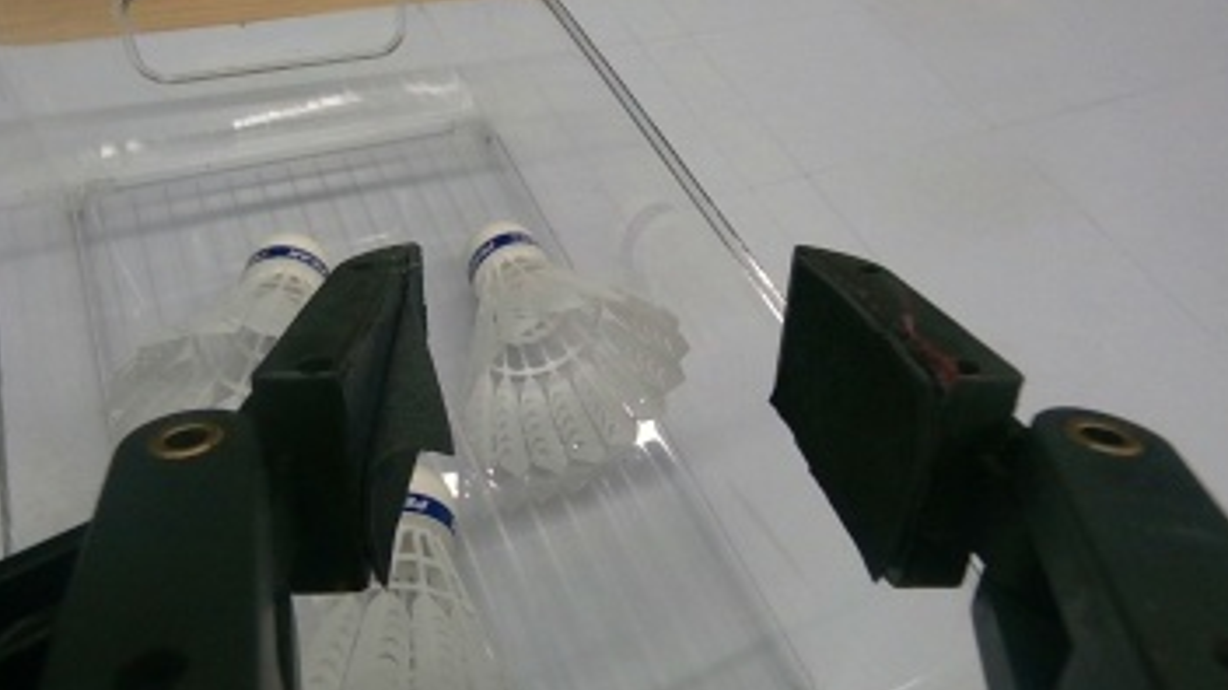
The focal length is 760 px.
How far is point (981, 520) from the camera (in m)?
0.08
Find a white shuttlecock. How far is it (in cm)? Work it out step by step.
Pixel: (579, 345)
Edge pixels: (484, 469), (593, 281)
Size in pixels = √((593 - 484)² + (469 - 281)²) = 217 px
Actual size ≈ 6.5 cm
Distance = focal length × actual size / size in pixels = 760 × 6.5 / 217 = 22.8 cm
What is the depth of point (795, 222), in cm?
30.9
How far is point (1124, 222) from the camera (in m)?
0.35
